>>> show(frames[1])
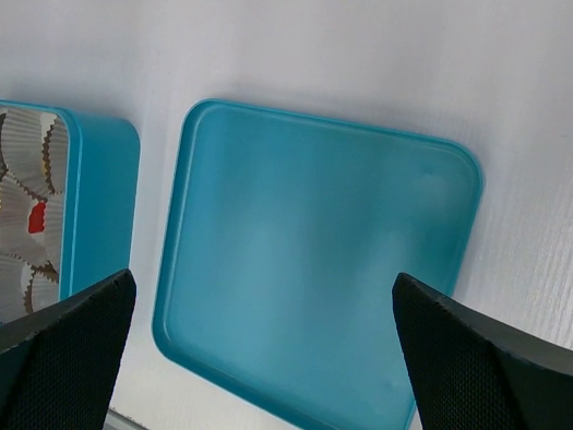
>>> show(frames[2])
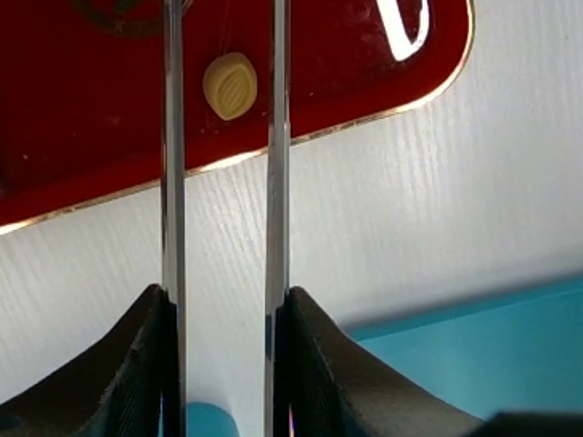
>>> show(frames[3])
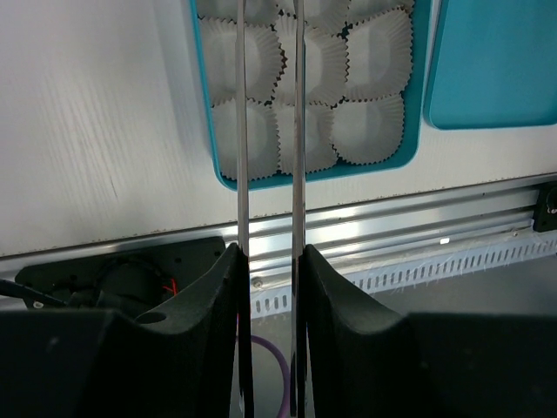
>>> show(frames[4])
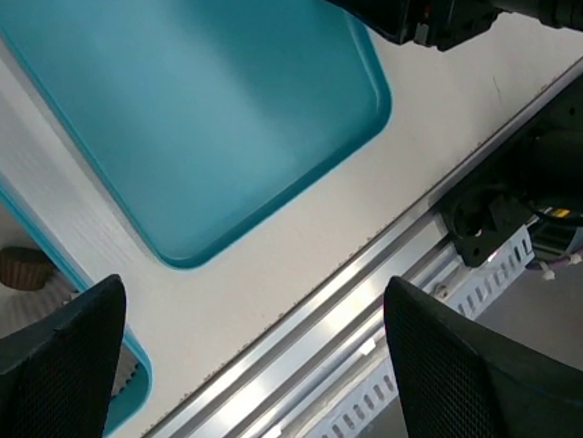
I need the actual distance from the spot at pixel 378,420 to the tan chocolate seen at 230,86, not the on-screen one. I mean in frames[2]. Roughly 19.3 cm in a straight line.
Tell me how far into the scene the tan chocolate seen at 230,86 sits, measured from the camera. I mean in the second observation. Roughly 25.1 cm from the viewpoint.
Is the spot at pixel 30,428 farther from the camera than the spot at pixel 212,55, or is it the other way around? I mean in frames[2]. The spot at pixel 212,55 is further away.
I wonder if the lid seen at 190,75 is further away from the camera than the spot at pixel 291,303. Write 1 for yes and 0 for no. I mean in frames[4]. 0
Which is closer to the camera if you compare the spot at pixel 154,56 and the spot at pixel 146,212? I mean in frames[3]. Looks like the spot at pixel 154,56.
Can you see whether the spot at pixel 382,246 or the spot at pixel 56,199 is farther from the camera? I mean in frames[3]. The spot at pixel 382,246, by depth.
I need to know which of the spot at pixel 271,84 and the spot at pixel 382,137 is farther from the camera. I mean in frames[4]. That would be the spot at pixel 382,137.
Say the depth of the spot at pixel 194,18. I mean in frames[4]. Close to 29.2 cm.
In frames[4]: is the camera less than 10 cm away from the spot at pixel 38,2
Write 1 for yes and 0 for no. 0
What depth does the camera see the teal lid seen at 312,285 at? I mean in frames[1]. Looks like 26.0 cm.
